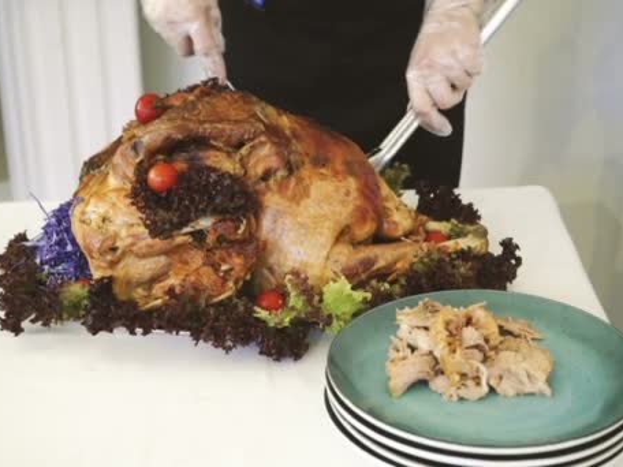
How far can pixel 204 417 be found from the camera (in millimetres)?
959

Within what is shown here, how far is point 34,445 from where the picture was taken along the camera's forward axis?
3.04ft

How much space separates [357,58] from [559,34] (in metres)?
0.70

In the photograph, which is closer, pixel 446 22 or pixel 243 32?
pixel 446 22

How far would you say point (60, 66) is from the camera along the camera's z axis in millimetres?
2229

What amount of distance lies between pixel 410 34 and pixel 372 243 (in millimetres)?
499

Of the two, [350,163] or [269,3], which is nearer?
[350,163]

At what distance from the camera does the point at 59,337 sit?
110cm

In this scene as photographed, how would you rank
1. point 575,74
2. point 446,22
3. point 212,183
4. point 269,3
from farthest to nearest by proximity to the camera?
point 575,74, point 269,3, point 446,22, point 212,183

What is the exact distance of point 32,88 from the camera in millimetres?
2248

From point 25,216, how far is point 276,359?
1.77ft

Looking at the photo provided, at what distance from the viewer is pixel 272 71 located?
1580mm

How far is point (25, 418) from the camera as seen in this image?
963 mm

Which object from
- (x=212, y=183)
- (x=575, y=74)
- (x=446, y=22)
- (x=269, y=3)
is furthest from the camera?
(x=575, y=74)

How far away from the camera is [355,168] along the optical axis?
1144mm

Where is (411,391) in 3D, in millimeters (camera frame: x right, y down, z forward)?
(87, 137, 901)

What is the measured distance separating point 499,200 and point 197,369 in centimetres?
56

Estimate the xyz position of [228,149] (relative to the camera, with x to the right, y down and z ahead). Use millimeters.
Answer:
(-88, -89, 1102)

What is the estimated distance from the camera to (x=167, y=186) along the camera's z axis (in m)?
1.03

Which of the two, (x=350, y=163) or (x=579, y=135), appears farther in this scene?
(x=579, y=135)

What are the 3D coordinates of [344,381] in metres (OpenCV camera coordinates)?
(0.03, 0.13, 0.90)

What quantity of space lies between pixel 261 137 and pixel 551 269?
0.38 metres

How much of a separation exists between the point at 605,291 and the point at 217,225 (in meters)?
1.12
